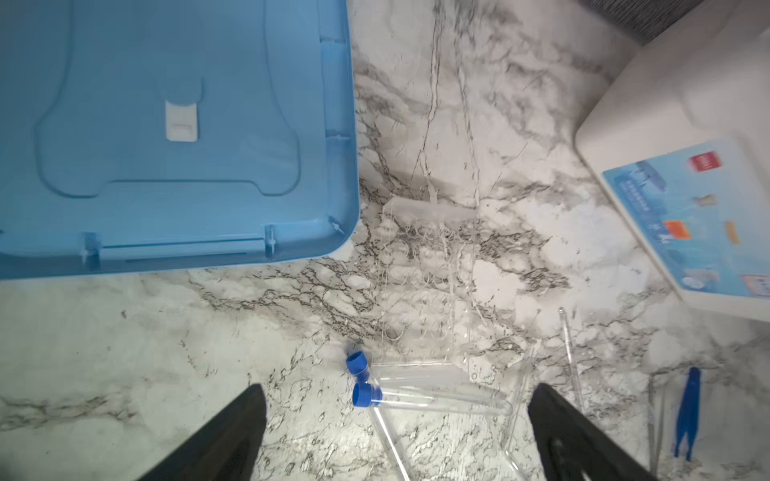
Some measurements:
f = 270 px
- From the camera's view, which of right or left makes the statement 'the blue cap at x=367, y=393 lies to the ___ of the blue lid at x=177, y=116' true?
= right
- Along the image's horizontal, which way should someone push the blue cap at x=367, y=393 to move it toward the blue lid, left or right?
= left
